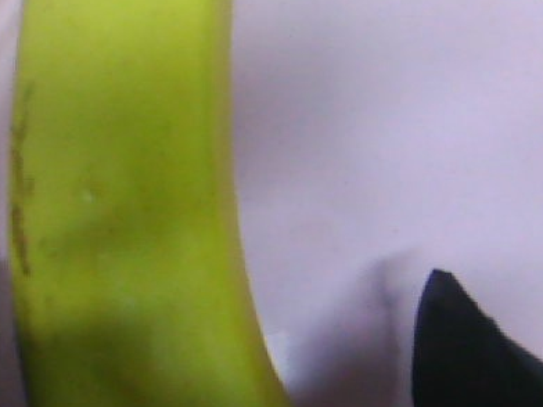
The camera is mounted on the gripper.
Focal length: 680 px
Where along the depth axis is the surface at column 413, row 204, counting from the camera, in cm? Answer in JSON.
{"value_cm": 16}
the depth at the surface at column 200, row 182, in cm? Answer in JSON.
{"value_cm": 11}
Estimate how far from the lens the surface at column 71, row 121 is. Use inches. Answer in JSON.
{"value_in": 4}
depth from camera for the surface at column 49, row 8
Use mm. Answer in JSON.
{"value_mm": 112}
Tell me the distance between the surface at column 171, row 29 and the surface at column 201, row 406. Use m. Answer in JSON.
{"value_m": 0.06}
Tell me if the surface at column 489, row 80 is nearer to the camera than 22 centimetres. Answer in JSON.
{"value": true}
